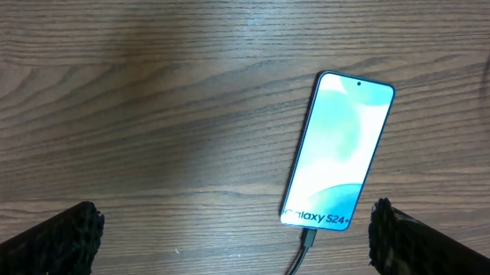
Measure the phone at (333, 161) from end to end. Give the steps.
Actual span ~ 15.8 cm
Endpoints: (314, 228), (358, 77)
Span in pixels = sqrt((358 - 314)**2 + (228 - 77)**2) = 157 px
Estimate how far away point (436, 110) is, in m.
0.282
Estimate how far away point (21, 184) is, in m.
0.262
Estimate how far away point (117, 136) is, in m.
0.259
